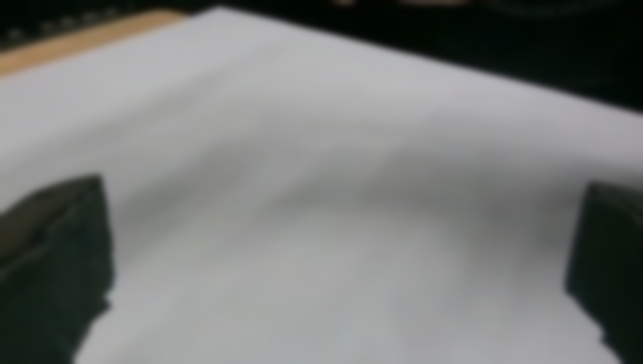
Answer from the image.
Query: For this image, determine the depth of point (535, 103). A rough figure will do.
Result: 47 cm
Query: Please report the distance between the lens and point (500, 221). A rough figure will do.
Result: 31 cm
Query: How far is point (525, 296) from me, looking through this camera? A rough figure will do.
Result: 26 cm
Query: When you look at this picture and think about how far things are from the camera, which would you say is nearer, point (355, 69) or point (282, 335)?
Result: point (282, 335)
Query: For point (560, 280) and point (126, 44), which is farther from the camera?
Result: point (126, 44)
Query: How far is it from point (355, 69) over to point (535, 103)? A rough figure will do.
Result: 17 cm
